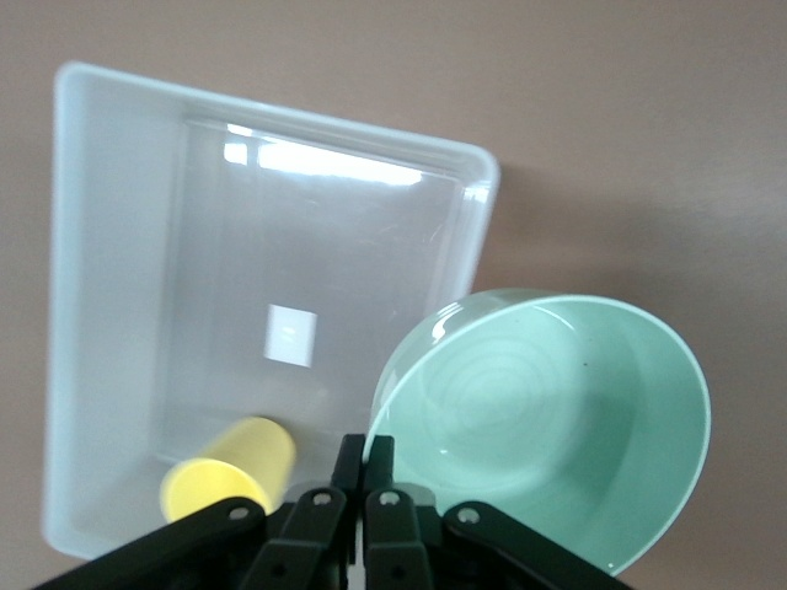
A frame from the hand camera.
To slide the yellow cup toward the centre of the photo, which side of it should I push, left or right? left
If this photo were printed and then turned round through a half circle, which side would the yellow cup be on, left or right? right
